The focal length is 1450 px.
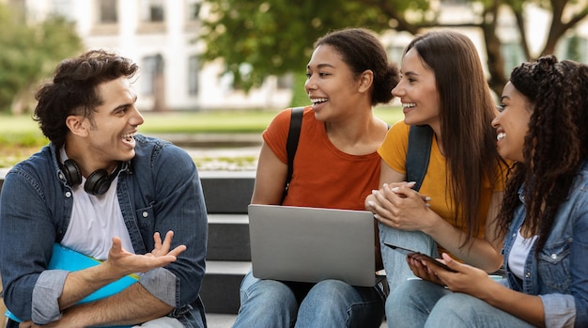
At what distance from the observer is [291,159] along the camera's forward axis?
18.5 ft

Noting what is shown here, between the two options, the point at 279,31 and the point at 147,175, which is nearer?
the point at 147,175

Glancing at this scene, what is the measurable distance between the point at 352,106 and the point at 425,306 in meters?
1.37

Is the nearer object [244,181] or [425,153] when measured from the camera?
[425,153]

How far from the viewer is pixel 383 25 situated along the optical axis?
883 inches

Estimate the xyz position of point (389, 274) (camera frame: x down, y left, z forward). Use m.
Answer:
(0.37, -0.32, 4.87)

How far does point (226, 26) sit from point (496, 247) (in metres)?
18.2

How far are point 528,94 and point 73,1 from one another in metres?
64.3

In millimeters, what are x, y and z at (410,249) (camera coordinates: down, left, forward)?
(269, -365, 4571)

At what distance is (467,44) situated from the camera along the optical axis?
16.7 ft

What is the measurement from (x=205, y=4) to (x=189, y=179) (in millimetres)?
19468

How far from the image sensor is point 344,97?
560cm

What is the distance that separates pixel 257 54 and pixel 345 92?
16693 millimetres

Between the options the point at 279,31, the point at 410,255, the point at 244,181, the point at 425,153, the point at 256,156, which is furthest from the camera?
the point at 279,31

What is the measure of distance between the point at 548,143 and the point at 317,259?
1170 millimetres

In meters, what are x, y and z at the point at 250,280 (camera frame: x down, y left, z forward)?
(0.42, 0.16, 5.25)

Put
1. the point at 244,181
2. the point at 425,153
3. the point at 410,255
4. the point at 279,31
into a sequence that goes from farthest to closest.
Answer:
the point at 279,31
the point at 244,181
the point at 425,153
the point at 410,255

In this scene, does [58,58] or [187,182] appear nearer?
[187,182]

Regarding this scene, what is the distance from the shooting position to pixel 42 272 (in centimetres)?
458

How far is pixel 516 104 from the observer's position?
4257mm

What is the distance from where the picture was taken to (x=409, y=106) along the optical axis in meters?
5.15

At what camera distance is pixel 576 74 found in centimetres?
411

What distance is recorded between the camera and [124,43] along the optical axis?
66639mm
